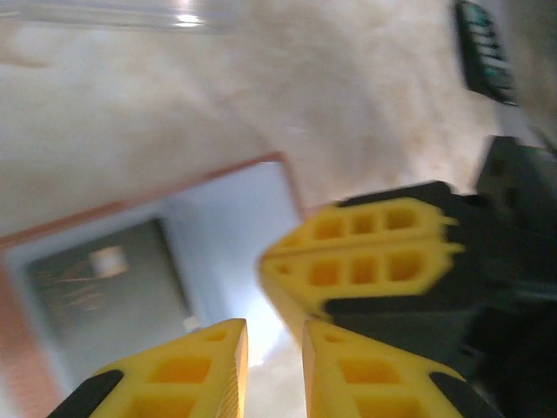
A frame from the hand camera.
- Could you estimate how far pixel (385, 288) is from the camera in m? Leave out the unit.
= 0.09
- Could you figure out which of pixel (445, 32) and pixel (62, 320) is farther away?
= pixel (445, 32)
- Which is closer to the camera if you compare pixel (429, 38) and pixel (523, 288)?
= pixel (523, 288)
